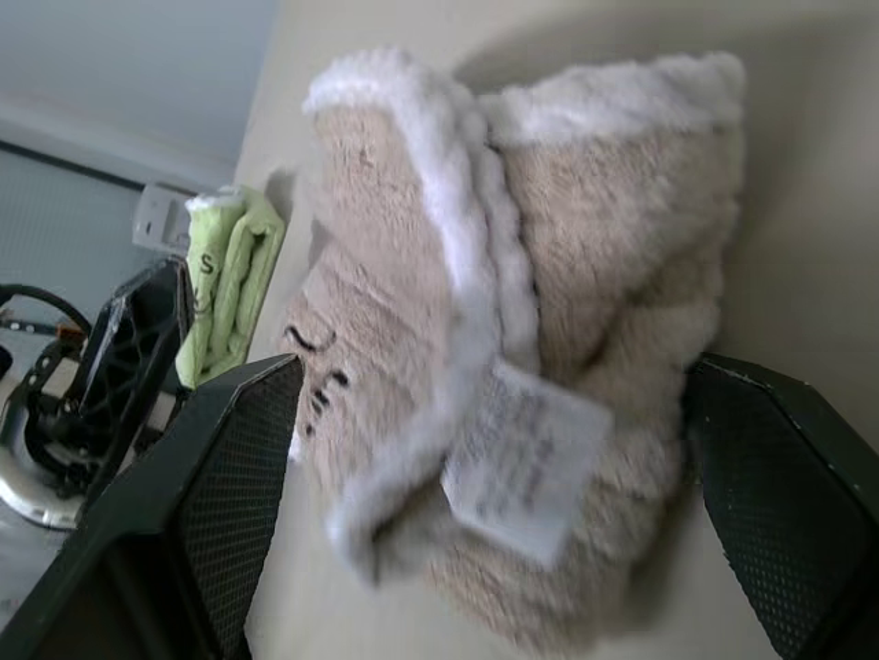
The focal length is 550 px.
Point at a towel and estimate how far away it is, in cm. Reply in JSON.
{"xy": [550, 304], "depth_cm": 8.7}
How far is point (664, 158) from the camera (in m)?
0.077
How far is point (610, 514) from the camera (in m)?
0.085
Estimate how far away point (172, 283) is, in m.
0.177
